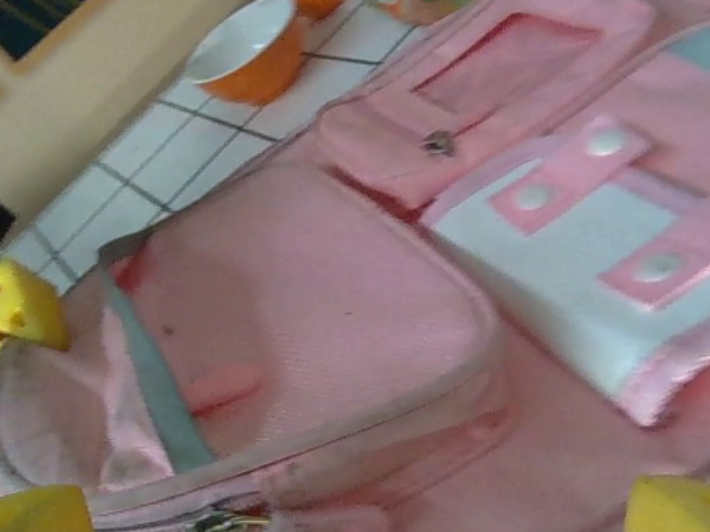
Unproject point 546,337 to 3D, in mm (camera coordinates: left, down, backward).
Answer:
(-59, 22, -198)

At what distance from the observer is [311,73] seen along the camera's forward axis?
580 mm

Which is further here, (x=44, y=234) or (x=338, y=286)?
(x=44, y=234)

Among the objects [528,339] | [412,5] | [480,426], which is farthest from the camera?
[412,5]

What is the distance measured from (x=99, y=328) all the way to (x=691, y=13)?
10.61 inches

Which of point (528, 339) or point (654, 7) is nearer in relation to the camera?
point (528, 339)

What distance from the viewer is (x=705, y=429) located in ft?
0.525

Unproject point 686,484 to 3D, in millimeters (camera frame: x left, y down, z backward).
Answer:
(-44, 29, -83)

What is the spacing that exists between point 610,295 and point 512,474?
62 mm

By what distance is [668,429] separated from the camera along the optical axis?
16.5 centimetres

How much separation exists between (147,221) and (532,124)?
0.394 m

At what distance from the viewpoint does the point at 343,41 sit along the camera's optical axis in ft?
1.933

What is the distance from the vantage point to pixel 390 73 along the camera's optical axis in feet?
1.169

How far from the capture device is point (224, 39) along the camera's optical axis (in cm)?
61.1

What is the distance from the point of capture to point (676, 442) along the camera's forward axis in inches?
6.36

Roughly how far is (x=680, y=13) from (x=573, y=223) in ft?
0.394

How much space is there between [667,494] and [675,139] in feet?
0.587

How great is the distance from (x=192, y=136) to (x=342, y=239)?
413 millimetres

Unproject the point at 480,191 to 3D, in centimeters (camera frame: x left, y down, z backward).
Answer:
(-4.9, -2.9, -24.8)

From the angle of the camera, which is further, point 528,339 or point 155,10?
point 155,10

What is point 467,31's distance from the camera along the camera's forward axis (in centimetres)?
34.8

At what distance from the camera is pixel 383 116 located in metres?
0.324

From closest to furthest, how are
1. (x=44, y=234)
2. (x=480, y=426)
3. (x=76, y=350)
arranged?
(x=480, y=426) < (x=76, y=350) < (x=44, y=234)
